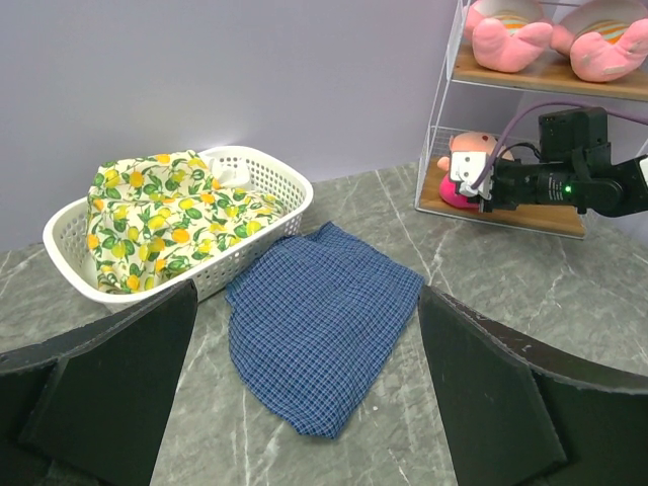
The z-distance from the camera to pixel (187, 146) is 66.0 cm.
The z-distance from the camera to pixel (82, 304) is 54.1 cm.
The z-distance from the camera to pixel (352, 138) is 77.8 cm.
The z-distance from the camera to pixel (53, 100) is 53.0 cm.
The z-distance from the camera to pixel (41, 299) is 54.4 cm.
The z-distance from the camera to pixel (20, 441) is 6.5 cm.
